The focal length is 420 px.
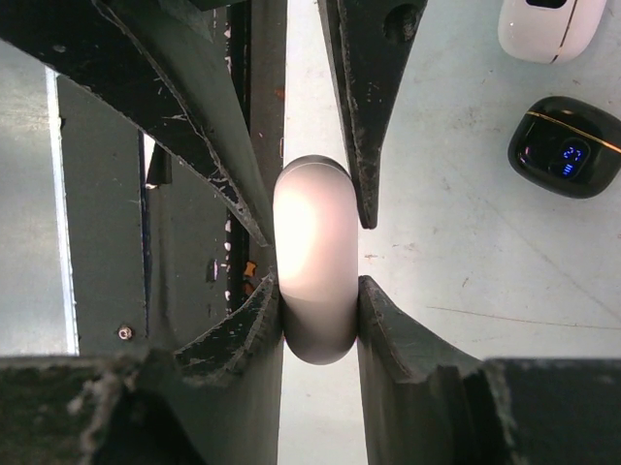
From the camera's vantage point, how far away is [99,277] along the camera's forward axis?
0.297m

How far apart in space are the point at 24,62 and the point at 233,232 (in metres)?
0.180

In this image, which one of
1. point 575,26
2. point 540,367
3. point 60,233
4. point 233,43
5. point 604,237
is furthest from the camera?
point 60,233

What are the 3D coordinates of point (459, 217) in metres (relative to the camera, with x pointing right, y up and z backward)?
(0.086, 0.009, -0.239)

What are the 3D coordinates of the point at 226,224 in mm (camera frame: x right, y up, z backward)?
(-54, 5, -270)

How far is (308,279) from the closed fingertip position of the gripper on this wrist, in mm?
35

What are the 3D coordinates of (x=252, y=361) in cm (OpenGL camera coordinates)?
(-1.1, -2.4, -7.8)

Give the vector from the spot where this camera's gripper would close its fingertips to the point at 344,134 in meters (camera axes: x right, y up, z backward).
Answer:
(0.005, 0.044, 0.041)

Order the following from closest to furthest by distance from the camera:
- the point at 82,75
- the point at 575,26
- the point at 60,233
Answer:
the point at 82,75
the point at 575,26
the point at 60,233

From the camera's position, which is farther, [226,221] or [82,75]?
[226,221]

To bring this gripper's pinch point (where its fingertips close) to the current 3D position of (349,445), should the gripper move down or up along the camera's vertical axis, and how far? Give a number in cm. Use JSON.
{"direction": "down", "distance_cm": 12.7}

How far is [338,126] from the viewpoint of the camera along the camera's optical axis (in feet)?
0.805

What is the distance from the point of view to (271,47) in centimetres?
24.8

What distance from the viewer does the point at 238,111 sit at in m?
0.133

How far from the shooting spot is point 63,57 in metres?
0.073

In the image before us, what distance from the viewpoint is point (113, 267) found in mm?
293

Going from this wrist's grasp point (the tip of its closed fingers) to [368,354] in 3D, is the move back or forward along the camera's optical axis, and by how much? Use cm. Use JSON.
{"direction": "back", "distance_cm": 4.8}

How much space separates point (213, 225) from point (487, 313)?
0.178m

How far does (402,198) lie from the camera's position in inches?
9.64

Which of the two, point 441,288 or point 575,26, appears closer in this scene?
point 575,26

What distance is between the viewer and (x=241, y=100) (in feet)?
0.847

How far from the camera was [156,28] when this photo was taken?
0.269 ft

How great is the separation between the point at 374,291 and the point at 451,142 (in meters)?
0.144

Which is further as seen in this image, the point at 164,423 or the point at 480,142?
the point at 480,142

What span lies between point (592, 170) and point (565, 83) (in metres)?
0.050

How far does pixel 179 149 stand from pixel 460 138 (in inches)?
6.92

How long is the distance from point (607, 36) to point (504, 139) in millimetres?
70
